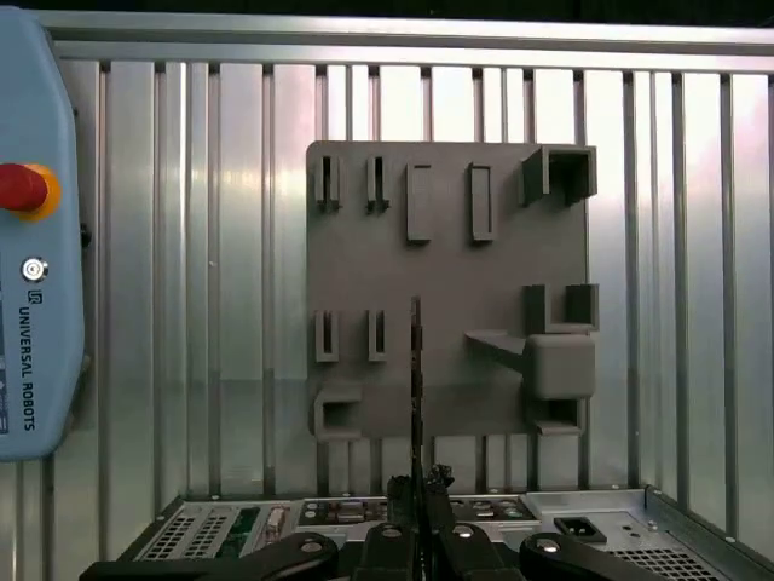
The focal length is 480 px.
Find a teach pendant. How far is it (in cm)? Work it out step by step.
Position in the image: (38, 241)
Edge pixels: (42, 28), (42, 456)
Size in the image = 456 − 28 = 428 px
Actual size ≈ 27.8 cm
Depth = focal length × actual size ÷ size in the image = 480 × 27.8 ÷ 428 = 31.2 cm
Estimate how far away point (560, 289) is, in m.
0.358
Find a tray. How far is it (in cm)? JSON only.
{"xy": [484, 277], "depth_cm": 35.5}
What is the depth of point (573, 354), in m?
0.218
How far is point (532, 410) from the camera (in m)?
0.346
